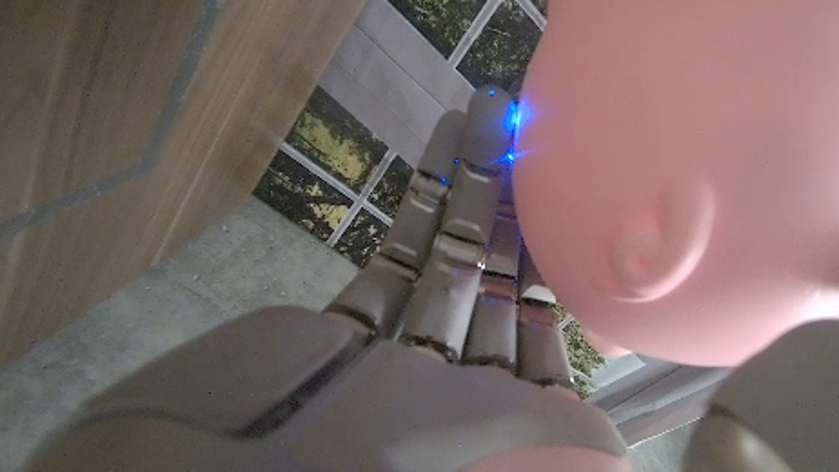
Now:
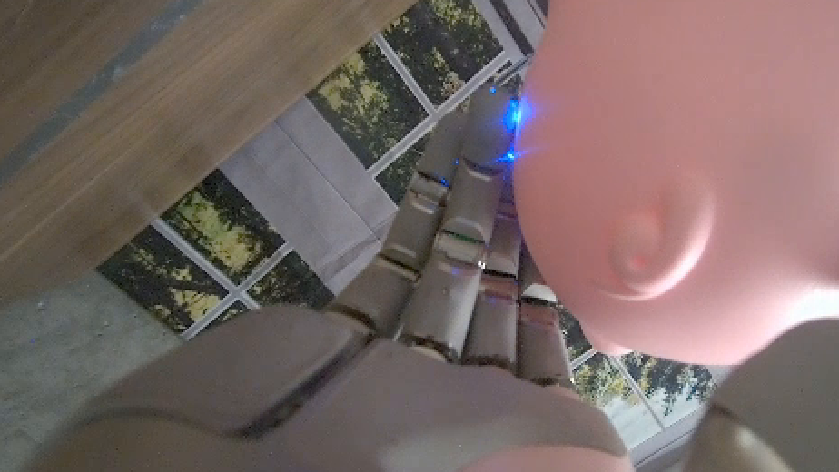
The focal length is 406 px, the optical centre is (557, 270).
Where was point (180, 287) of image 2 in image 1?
[316, 202]
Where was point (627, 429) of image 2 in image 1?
hidden
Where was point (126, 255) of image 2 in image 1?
[269, 178]
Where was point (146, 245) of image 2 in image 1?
[281, 168]
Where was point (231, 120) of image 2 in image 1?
[318, 31]
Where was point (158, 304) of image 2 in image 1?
[304, 218]
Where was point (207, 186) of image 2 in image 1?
[314, 104]
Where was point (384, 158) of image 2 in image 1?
[461, 45]
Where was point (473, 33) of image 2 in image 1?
out of view
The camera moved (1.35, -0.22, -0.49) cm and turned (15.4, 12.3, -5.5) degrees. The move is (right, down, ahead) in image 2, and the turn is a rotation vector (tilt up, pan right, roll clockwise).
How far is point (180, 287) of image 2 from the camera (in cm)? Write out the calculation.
In image 1: (316, 202)
Lens distortion: small
Corrected for the turn = (316, 202) rotated by (-15.4, -12.3, 5.5) degrees = (189, 279)
Parallax in x = 189 - 180 = 9 px, too small to triangulate
Estimated depth ~ 54.8 cm
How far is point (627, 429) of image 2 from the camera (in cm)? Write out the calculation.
In image 1: hidden, so can't triangulate
Estimated depth ~ 70.8 cm
